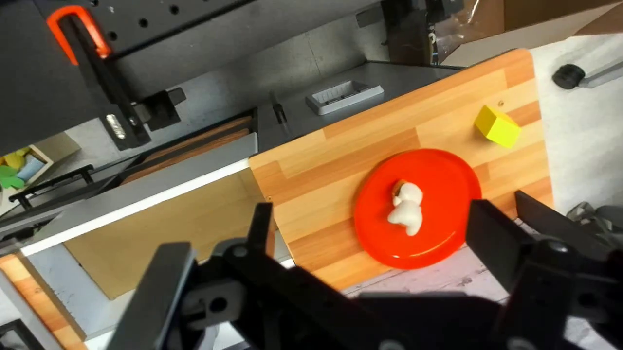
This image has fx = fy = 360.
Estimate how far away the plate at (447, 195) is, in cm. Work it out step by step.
Actual span ≈ 18.7 cm
Edge pixels: (391, 267), (436, 149)
Span in pixels = √((436 − 391)² + (267 − 149)²) = 126 px
Depth = focal length × actual span / span in pixels = 360 × 18.7 / 126 = 53.4 cm
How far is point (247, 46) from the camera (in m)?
0.307
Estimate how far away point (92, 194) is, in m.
0.717
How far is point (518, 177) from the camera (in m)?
0.534
